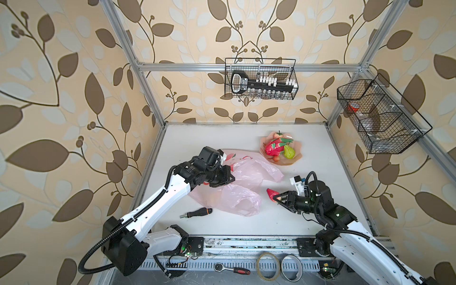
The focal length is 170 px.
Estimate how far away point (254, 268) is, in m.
0.710
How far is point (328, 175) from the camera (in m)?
0.976
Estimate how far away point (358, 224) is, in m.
0.540
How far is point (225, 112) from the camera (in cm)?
119.6
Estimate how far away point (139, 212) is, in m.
0.425
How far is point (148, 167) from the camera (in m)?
1.070
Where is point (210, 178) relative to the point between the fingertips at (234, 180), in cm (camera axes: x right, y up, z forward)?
-8.6, 3.8, -12.8
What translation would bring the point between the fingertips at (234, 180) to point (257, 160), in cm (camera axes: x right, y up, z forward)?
10.9, 7.6, 9.0
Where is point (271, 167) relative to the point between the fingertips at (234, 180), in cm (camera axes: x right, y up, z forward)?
18.0, 4.5, 8.9
